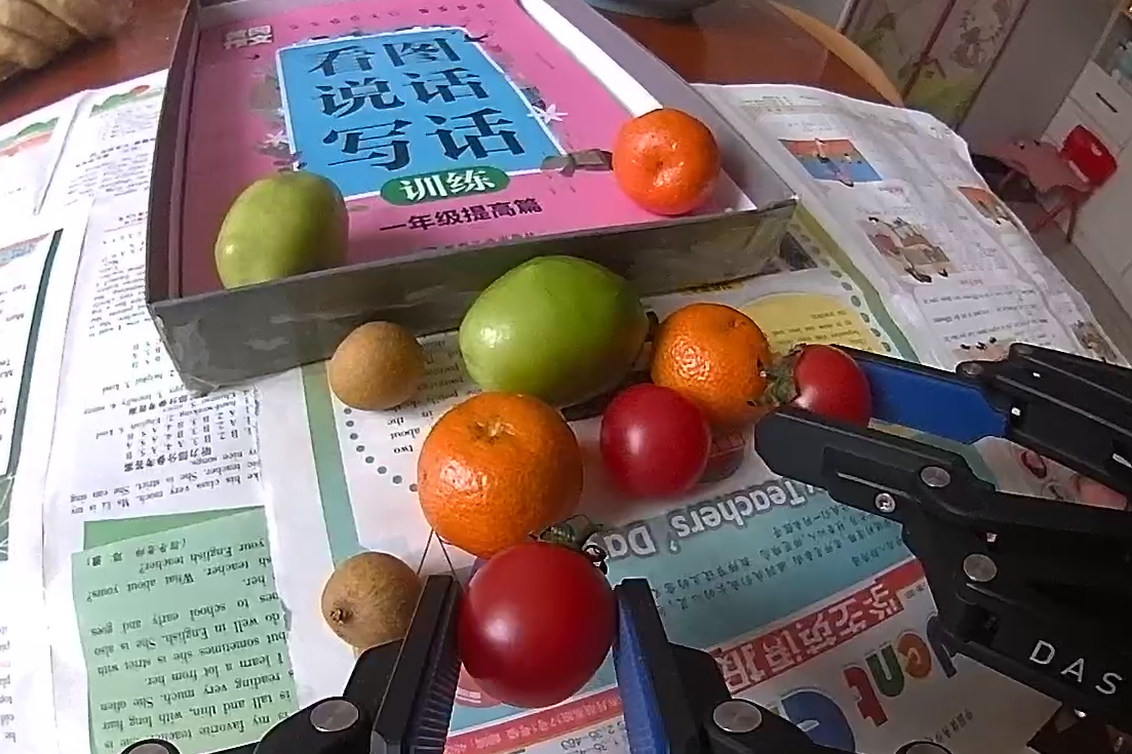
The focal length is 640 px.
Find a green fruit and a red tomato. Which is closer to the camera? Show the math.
Green fruit: pixel (280, 227), depth ≈ 15.8 cm
Red tomato: pixel (537, 625), depth ≈ 10.4 cm
Depths: 10.4 < 15.8
Closer: red tomato
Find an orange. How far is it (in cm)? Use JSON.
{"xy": [664, 160], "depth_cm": 21.4}
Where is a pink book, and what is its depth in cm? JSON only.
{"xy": [413, 111], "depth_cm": 26.1}
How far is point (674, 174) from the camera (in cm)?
21.5
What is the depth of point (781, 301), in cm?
24.2
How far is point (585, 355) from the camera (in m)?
0.168
